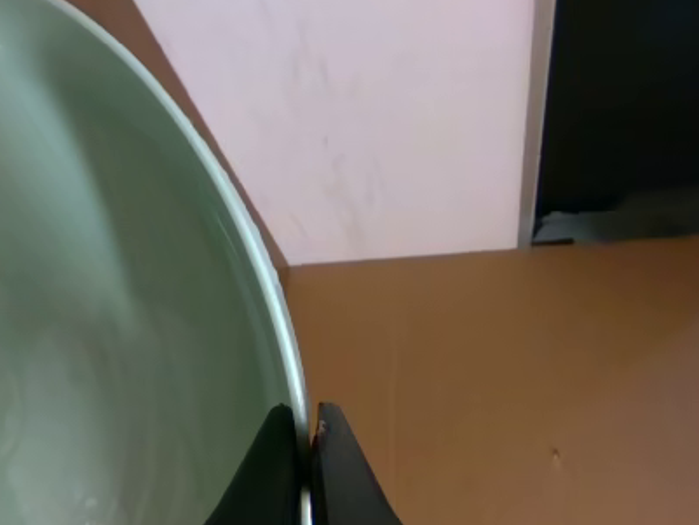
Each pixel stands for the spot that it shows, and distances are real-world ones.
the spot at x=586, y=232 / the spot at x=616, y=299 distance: 0.098 m.
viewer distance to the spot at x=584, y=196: 0.757 m.
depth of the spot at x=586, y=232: 0.815 m.
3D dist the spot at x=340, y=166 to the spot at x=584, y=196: 0.326 m.
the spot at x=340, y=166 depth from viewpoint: 0.672 m.
